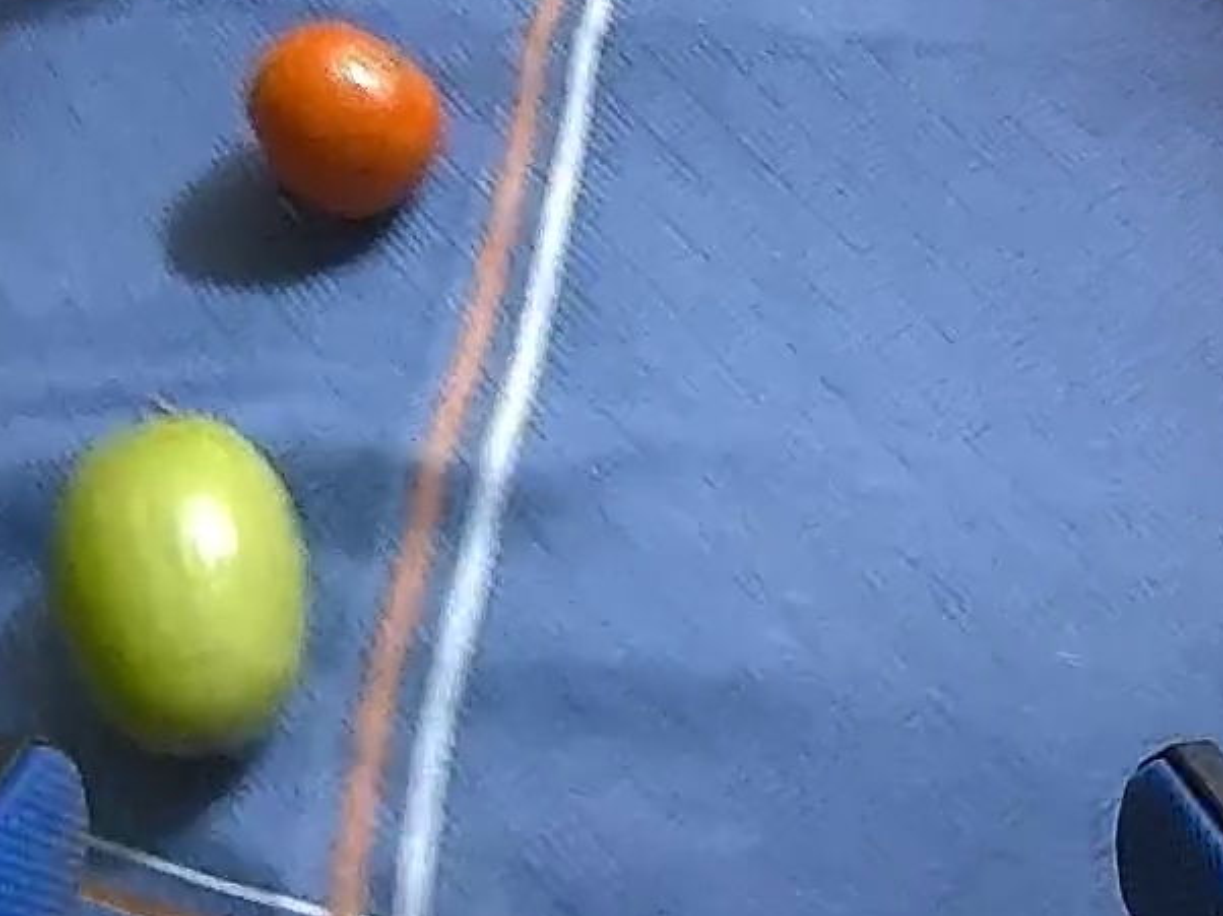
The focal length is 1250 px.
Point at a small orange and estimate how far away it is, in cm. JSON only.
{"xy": [348, 124], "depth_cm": 20.9}
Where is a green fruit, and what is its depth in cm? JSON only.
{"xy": [179, 573], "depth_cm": 16.5}
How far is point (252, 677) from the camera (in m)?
0.168
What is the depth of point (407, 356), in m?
0.216
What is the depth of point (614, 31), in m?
0.246
